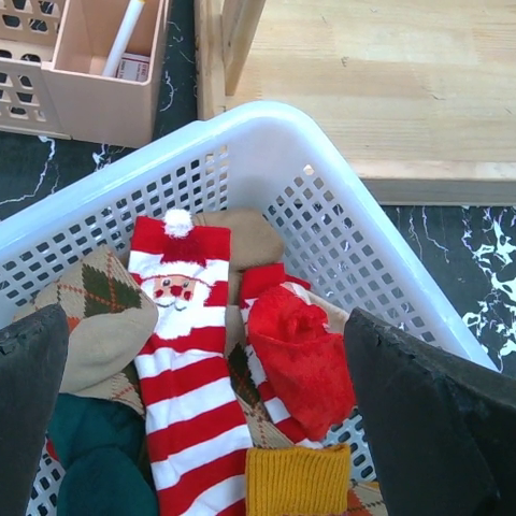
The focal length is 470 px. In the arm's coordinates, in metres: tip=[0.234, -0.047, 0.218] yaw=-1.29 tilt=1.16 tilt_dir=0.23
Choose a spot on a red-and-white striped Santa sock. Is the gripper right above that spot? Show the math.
Red-and-white striped Santa sock: at (195, 376)
Going straight down, the gripper lands at: (178, 356)
Gap right in the image ≈ 0.010 m
Gap up in the image ≈ -0.012 m
Image right, in the arm's axes = (cos(yaw), sin(yaw)) = (cos(-1.29), sin(-1.29)) = (0.277, -0.961)
Image up, in the arm's axes = (-sin(yaw), cos(yaw)) = (0.961, 0.277)
Move = gap right · image right + gap up · image up = 0.010 · (0.277, -0.961) + (-0.012) · (0.961, 0.277) = (-0.009, -0.013) m
New position = tip + move = (0.234, -0.047) + (-0.009, -0.013) = (0.225, -0.060) m
Distance to move = √((-0.009)² + (-0.013)²) = 0.016 m
Lined up (within 0.02 m)? 0.016 < 0.02, so yes
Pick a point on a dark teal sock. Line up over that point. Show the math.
Dark teal sock: at (98, 452)
Going straight down, the gripper lands at: (178, 356)
Gap right in the image ≈ -0.045 m
Gap up in the image ≈ -0.054 m
Image right, in the arm's axes = (cos(yaw), sin(yaw)) = (cos(-1.29), sin(-1.29)) = (0.277, -0.961)
Image up, in the arm's axes = (-sin(yaw), cos(yaw)) = (0.961, 0.277)
Move = gap right · image right + gap up · image up = -0.045 · (0.277, -0.961) + (-0.054) · (0.961, 0.277) = (-0.064, 0.028) m
New position = tip + move = (0.234, -0.047) + (-0.064, 0.028) = (0.170, -0.019) m
Distance to move = √((-0.064)² + 0.028²) = 0.070 m
Already lined up (within 0.02 m)? 0.070 ≥ 0.02, so no
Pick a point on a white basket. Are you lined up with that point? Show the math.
White basket: at (238, 124)
Going straight down, the gripper lands at: (178, 356)
Gap right in the image ≈ 0.029 m
Gap up in the image ≈ 0.133 m
Image right, in the arm's axes = (cos(yaw), sin(yaw)) = (cos(-1.29), sin(-1.29)) = (0.277, -0.961)
Image up, in the arm's axes = (-sin(yaw), cos(yaw)) = (0.961, 0.277)
Move = gap right · image right + gap up · image up = 0.029 · (0.277, -0.961) + 0.133 · (0.961, 0.277) = (0.136, 0.009) m
New position = tip + move = (0.234, -0.047) + (0.136, 0.009) = (0.370, -0.038) m
Distance to move = √(0.136² + 0.009²) = 0.136 m
Lined up (within 0.02 m)? 0.136 ≥ 0.02, so no
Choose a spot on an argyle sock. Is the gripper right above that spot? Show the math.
Argyle sock: at (92, 296)
Going straight down, the gripper lands at: (178, 356)
Gap right in the image ≈ -0.053 m
Gap up in the image ≈ 0.033 m
Image right, in the arm's axes = (cos(yaw), sin(yaw)) = (cos(-1.29), sin(-1.29)) = (0.277, -0.961)
Image up, in the arm's axes = (-sin(yaw), cos(yaw)) = (0.961, 0.277)
Move = gap right · image right + gap up · image up = -0.053 · (0.277, -0.961) + 0.033 · (0.961, 0.277) = (0.017, 0.060) m
New position = tip + move = (0.234, -0.047) + (0.017, 0.060) = (0.251, 0.013) m
Distance to move = √(0.017² + 0.060²) = 0.062 m
Lined up (within 0.02 m)? 0.062 ≥ 0.02, so no
